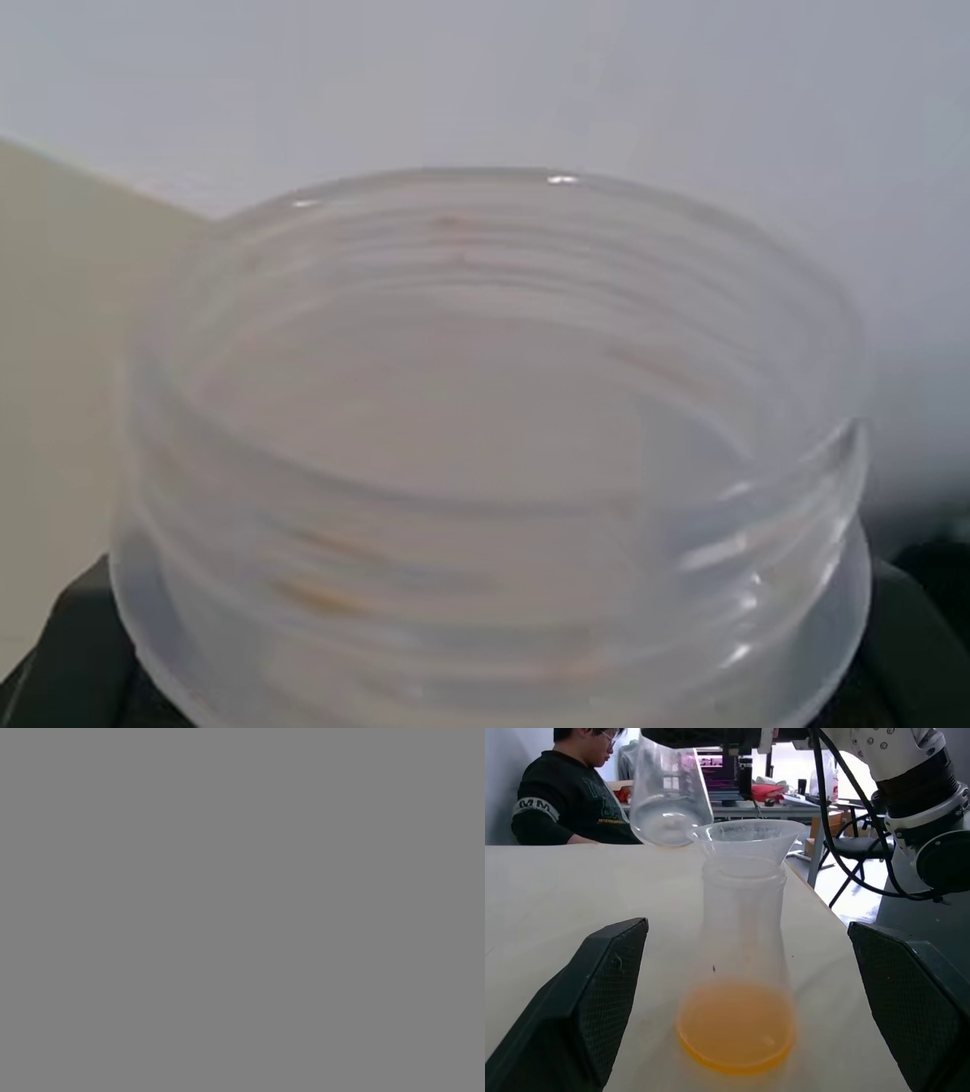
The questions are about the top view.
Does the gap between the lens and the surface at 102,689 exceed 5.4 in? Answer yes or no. No.
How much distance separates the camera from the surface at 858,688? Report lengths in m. 0.068 m.
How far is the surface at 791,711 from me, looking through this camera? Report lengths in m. 0.067 m.
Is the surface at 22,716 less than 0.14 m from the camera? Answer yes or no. Yes.
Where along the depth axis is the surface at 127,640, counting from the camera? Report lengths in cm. 6.5 cm.
